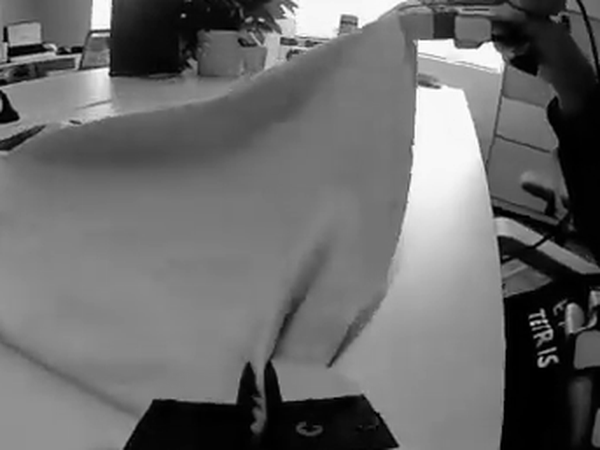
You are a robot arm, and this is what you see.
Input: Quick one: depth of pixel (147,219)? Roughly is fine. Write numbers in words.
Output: One hundred eighty-three millimetres
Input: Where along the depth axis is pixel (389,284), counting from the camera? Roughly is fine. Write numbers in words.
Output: One hundred eighty-two millimetres
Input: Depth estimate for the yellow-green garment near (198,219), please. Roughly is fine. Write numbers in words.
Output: One hundred eighty-eight millimetres
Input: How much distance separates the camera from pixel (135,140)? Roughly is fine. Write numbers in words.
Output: Two hundred twenty-eight millimetres
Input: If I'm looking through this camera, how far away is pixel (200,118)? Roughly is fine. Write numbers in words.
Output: Two hundred thirty-three millimetres
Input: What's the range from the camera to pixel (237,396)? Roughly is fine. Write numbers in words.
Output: Eighty-eight millimetres
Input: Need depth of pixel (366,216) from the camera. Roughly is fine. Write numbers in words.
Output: Two hundred two millimetres
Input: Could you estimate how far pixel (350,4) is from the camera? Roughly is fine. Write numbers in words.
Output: Two thousand one hundred seventy-two millimetres
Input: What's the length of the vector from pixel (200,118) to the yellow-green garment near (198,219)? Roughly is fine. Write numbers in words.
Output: Eighty-three millimetres
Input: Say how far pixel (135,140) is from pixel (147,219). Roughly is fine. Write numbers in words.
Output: Seventy-eight millimetres
